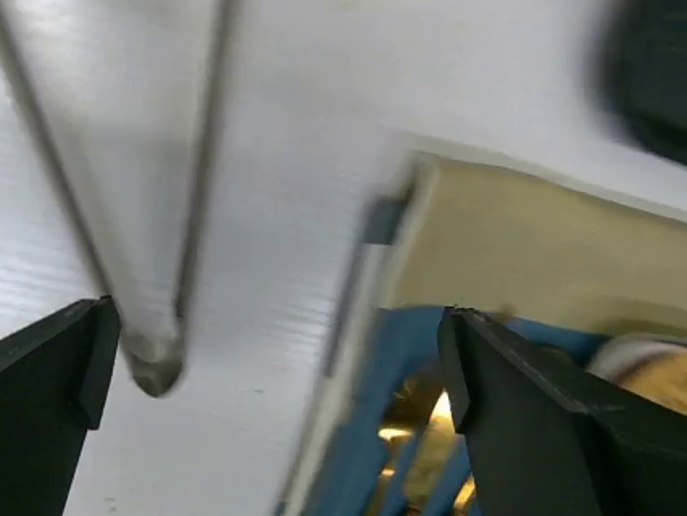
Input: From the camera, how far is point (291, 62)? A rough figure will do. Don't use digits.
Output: twenty-two centimetres
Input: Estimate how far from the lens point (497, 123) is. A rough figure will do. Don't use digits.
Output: twenty-five centimetres
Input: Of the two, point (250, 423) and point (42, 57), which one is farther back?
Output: point (250, 423)
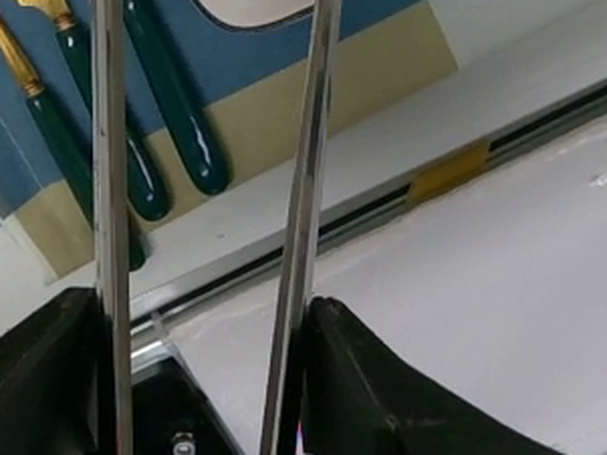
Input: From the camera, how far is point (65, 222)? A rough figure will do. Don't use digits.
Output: thirty-one centimetres
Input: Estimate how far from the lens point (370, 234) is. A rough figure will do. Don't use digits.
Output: thirty-three centimetres
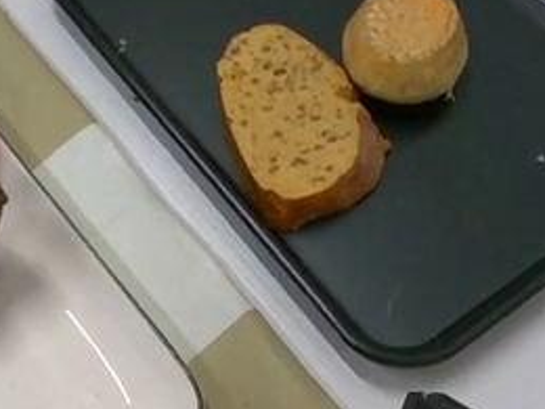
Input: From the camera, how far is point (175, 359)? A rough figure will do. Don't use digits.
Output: thirty-six centimetres
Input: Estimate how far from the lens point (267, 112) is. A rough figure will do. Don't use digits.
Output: forty-four centimetres
